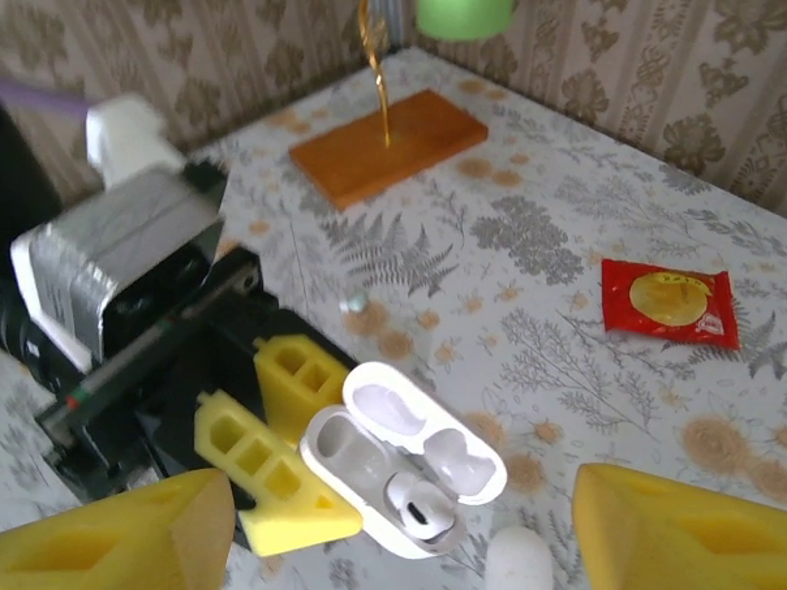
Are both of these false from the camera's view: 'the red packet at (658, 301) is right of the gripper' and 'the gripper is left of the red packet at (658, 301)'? No
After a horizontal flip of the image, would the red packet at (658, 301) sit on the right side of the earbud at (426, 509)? No
